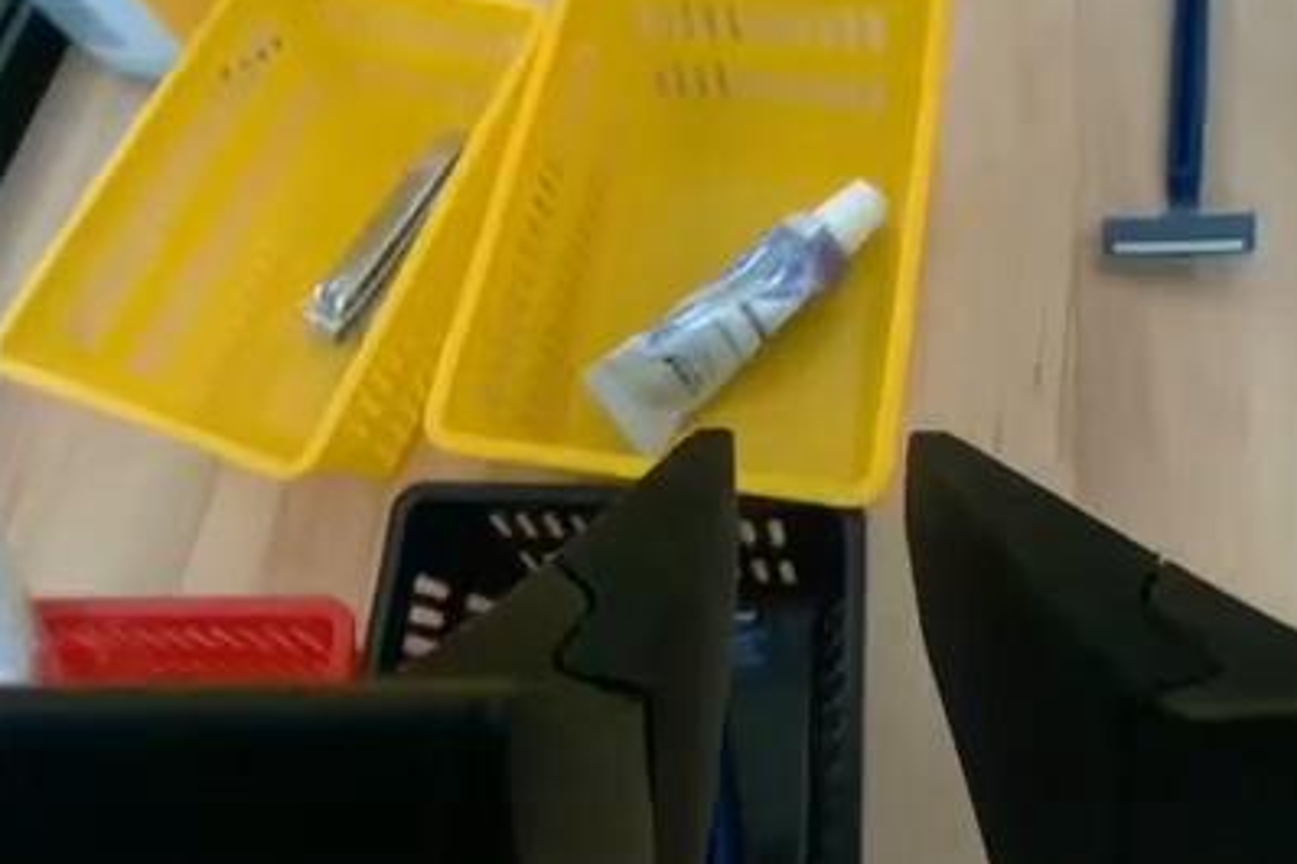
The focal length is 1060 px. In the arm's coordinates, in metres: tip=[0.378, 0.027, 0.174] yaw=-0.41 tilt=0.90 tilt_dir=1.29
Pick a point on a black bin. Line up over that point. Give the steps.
Black bin: pixel (796, 630)
Where the gripper would land: (893, 744)
Error right in the image ≈ -0.022 m
Error up in the image ≈ 0.028 m
Image right, in the arm's axes = (cos(yaw), sin(yaw)) = (cos(-0.41), sin(-0.41)) = (0.917, -0.399)
Image up, in the arm's axes = (-sin(yaw), cos(yaw)) = (0.399, 0.917)
Move = error right · image right + error up · image up = -0.022 · (0.917, -0.399) + 0.028 · (0.399, 0.917) = (-0.009, 0.034) m
Goal = tip + move = (0.378, 0.027) + (-0.009, 0.034) = (0.369, 0.061) m
Distance to move = √((-0.009)² + 0.034²) = 0.035 m
Lined up before moving (within 0.02 m)? 0.035 ≥ 0.02, so no
